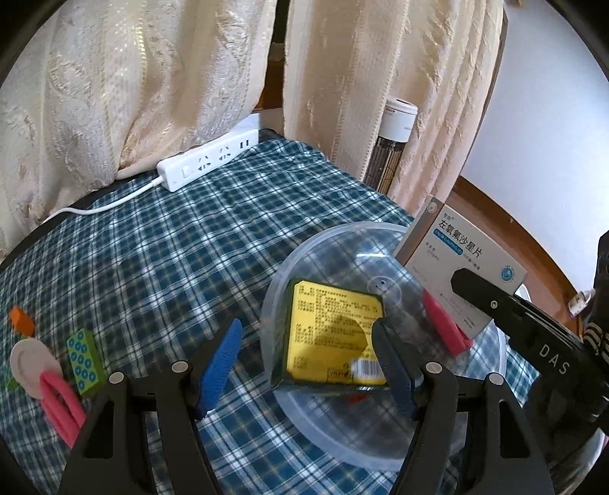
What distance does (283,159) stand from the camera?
380 millimetres

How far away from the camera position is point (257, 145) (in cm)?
37.6

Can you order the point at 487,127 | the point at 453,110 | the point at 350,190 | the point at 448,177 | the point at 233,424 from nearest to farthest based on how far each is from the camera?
the point at 233,424, the point at 350,190, the point at 453,110, the point at 448,177, the point at 487,127

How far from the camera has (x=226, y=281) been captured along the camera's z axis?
21.1 cm

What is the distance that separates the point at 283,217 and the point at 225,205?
81mm

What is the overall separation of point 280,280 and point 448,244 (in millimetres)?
133

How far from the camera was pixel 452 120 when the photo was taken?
78.6 cm

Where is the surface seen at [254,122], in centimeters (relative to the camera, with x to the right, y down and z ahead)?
(-11.3, -30.2, 45.1)

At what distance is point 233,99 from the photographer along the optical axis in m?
0.264

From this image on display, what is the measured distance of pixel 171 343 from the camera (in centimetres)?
16.5

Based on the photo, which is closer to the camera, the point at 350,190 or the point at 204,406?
the point at 204,406

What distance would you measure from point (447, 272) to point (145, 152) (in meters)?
0.436

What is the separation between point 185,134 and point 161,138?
0.268 feet

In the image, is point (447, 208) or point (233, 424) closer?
point (233, 424)

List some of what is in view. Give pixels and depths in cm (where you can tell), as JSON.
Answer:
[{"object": "yellow box", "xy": [335, 335], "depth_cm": 12.5}, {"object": "clear bowl", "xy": [491, 366]}]

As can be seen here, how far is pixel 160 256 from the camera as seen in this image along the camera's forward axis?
0.730ft

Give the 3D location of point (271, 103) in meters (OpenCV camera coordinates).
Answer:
(-0.074, -0.336, 0.425)

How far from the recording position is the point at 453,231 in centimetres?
14.8
